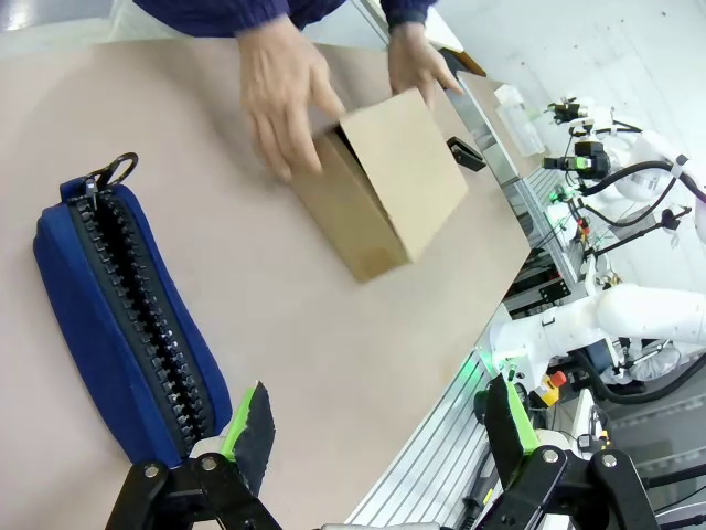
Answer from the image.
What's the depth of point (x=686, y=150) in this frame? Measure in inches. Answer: ~89 inches
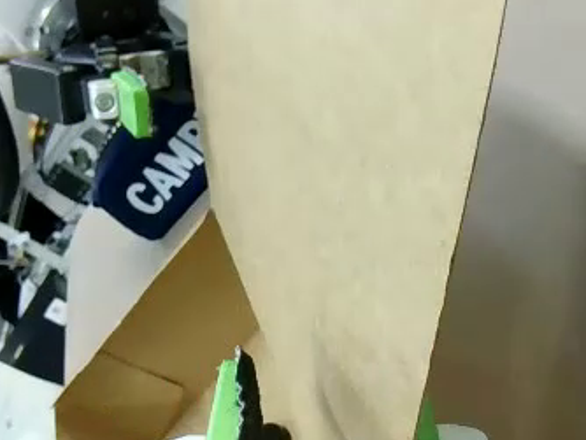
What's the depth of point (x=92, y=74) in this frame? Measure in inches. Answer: ~13 inches
